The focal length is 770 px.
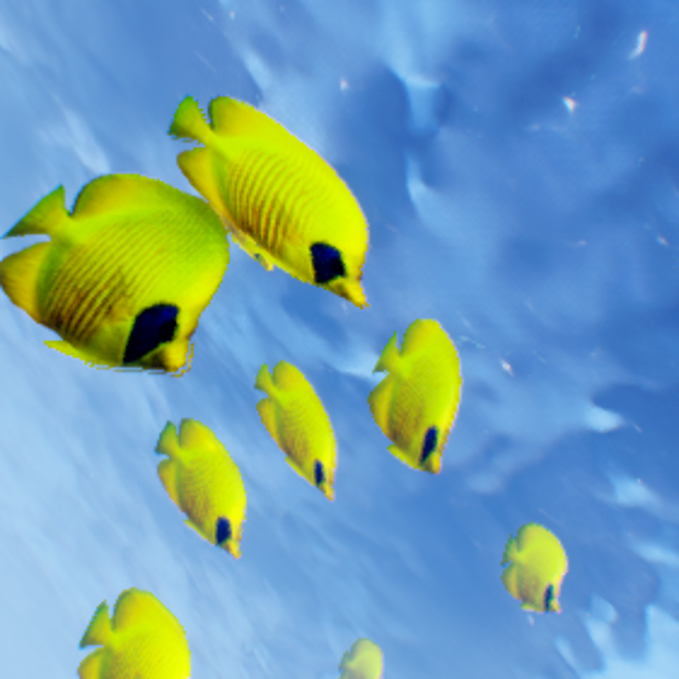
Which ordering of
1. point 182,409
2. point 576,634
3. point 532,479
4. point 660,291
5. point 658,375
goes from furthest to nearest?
point 182,409
point 576,634
point 532,479
point 658,375
point 660,291

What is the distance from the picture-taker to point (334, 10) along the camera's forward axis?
10.3 m

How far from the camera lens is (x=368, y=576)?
17727 mm

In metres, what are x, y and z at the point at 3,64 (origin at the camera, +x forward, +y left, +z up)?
(16.95, 7.92, 6.49)

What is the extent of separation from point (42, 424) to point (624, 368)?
78.7ft

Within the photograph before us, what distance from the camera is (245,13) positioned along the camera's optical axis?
1138 cm

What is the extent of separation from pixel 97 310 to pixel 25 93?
58.3 feet

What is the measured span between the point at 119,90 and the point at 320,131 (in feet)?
17.1

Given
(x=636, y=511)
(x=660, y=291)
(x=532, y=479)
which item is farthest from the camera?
(x=532, y=479)

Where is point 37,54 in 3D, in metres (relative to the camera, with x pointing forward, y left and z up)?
(15.78, 6.61, 6.22)

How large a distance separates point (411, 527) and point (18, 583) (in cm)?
4298

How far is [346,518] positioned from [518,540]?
1227cm

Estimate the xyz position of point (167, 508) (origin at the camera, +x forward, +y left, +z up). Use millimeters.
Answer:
(24137, 5499, -5242)

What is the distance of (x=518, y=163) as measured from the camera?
9.83 metres

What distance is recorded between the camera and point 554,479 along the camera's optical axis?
12350 millimetres

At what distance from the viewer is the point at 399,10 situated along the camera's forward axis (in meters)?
9.72

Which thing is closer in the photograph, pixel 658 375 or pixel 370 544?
pixel 658 375

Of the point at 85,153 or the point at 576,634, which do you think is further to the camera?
the point at 85,153

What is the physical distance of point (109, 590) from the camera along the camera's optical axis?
34.2m

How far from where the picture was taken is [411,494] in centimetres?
1501

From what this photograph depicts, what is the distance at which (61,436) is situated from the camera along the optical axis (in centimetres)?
2795

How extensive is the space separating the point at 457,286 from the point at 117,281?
10126mm

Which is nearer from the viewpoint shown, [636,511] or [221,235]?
[221,235]
